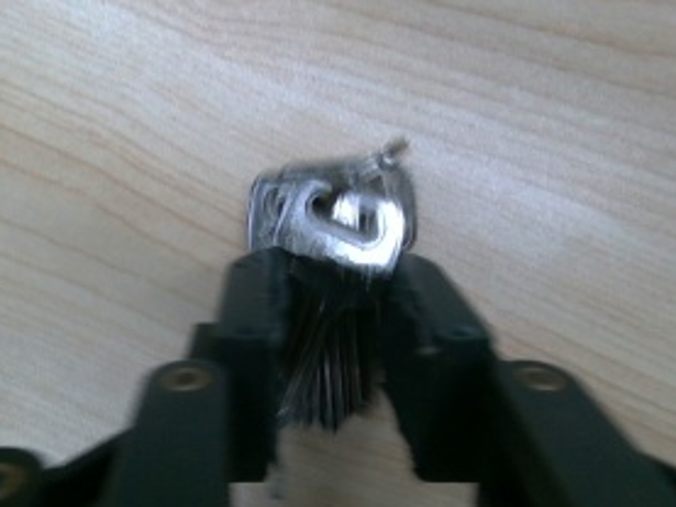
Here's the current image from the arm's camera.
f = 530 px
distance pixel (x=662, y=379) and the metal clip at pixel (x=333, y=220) 82 millimetres
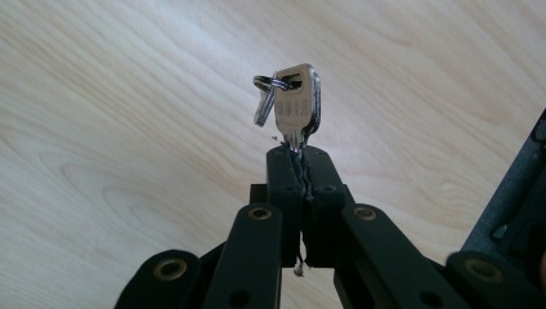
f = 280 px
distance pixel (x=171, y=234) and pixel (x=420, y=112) 221 millimetres
